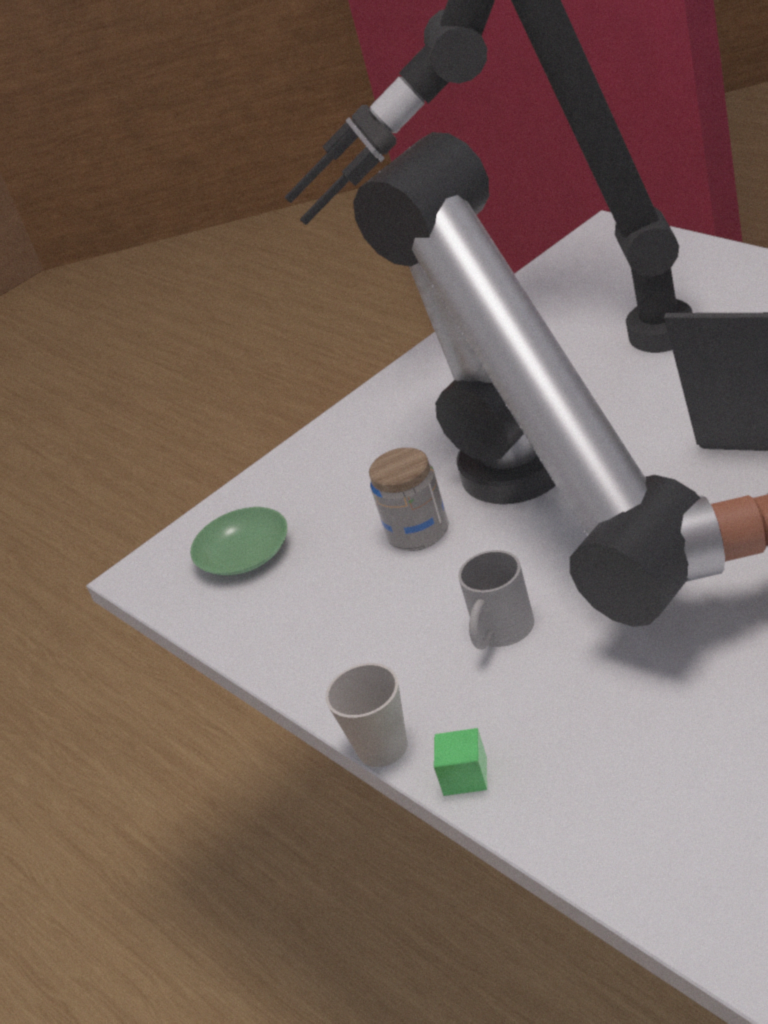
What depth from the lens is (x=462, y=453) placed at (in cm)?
185.1

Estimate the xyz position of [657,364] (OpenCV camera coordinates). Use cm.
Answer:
(35.6, -19.2, 195.9)

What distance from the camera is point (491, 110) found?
284.0cm

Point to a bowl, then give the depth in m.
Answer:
(239, 540), 1.878 m

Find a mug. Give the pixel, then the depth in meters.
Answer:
[499,606], 1.580 meters

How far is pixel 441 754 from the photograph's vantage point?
1453mm

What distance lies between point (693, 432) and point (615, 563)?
386mm

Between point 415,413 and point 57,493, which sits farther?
point 57,493

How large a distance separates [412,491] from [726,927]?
0.64 metres

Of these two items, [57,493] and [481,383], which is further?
[57,493]

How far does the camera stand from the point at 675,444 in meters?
1.82

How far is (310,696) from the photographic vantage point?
162.9 cm

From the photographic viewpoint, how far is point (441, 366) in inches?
82.16

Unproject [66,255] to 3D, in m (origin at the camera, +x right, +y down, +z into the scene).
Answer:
(-0.912, -0.737, 4.317)

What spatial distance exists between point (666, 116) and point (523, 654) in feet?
4.18

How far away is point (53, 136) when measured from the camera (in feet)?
13.46

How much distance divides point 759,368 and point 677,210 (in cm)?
104.6

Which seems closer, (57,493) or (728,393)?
(728,393)

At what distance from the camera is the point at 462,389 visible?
5.673 ft
